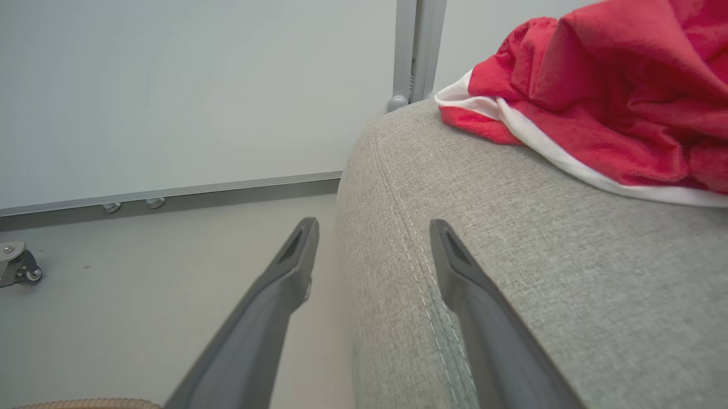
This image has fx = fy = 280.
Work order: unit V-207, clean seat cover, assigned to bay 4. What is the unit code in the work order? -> V-207
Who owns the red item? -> The photo doesn't show who owns it, so I can't tell.
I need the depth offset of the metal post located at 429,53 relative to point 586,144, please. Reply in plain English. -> Roughly 35.2 cm.
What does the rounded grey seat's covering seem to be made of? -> It seems to be covered in woven fabric.
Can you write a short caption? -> A crumpled red cloth with a white edge rests on a grey padded surface, seen past two dark gripper fingers.
